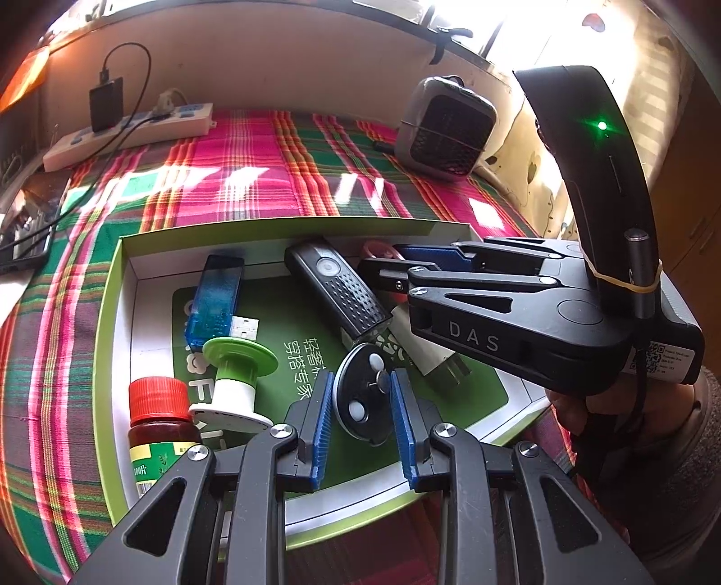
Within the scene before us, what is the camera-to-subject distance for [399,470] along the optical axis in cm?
11.7

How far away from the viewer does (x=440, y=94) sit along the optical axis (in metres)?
0.24

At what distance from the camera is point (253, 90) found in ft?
1.02

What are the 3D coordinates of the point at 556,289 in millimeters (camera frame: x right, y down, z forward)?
(75, -6, 87)

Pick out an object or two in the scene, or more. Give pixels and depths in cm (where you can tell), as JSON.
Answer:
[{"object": "black disc", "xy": [361, 401], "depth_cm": 11.1}, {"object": "black remote", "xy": [338, 288], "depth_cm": 14.1}, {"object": "blue USB stick", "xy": [216, 297], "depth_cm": 12.3}, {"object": "red-capped bottle", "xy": [158, 419], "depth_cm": 7.3}, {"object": "green-rimmed box", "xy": [108, 315]}, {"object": "green-topped spool", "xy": [237, 383], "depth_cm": 9.5}]

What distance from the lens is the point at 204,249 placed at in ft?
0.44

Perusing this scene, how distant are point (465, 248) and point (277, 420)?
0.14 meters

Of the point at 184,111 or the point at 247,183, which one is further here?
the point at 184,111

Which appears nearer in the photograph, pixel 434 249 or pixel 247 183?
pixel 434 249

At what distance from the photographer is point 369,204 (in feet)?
0.80

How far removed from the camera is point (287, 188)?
8.65 inches

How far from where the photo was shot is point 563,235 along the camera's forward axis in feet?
1.49

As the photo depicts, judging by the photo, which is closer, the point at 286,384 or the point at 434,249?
the point at 286,384

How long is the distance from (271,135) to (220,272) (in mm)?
251

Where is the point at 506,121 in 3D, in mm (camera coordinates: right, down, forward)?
(301, -379, 418)

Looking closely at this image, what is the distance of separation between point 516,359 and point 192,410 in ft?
0.36

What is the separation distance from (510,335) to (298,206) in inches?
7.35

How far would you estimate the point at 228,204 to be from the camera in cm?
18.8
